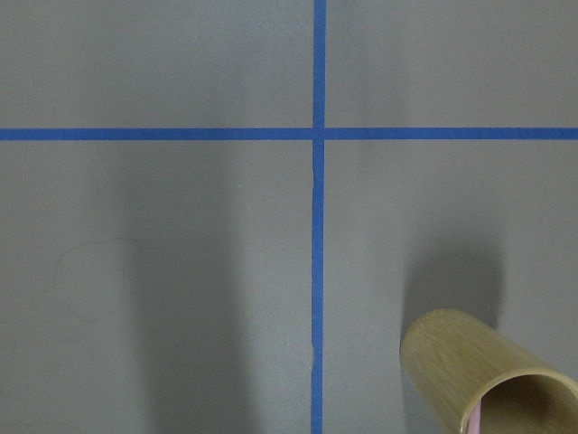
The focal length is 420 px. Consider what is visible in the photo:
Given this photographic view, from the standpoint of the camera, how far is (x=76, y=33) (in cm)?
34.8

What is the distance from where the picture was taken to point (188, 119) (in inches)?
13.88

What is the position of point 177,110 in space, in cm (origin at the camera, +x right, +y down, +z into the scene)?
(-9.5, -8.8, 35.2)

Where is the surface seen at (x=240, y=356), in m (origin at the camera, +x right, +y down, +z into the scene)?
(-0.043, 0.123, 0.365)

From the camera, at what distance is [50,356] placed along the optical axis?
14.40 inches

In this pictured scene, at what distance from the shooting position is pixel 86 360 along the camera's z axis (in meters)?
0.37

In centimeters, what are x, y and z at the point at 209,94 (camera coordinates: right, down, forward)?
(-6.8, -10.2, 35.1)

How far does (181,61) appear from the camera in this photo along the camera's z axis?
13.77 inches

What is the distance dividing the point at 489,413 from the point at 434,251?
12.9 centimetres

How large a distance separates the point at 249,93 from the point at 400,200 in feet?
0.51

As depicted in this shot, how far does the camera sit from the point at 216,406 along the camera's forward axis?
14.47 inches

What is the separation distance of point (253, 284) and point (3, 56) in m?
0.29

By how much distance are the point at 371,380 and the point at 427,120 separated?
0.23 meters

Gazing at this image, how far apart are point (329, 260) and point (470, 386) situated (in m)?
0.15

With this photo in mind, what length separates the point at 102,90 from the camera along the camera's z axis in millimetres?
351

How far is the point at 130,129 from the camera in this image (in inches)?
13.87

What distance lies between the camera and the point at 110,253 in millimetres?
360

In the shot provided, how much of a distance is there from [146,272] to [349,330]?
183 millimetres
